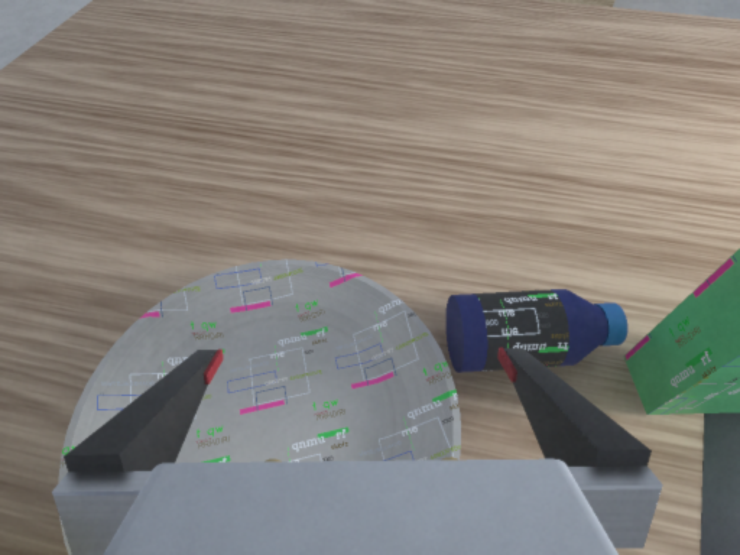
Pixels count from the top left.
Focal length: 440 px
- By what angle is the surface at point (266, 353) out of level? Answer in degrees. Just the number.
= 0
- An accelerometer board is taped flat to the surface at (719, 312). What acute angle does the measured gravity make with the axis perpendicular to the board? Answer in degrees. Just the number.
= 90
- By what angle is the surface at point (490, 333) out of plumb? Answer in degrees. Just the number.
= 60
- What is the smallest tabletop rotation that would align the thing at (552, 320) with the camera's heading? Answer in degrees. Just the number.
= 86
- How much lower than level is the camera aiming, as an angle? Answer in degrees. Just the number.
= 54
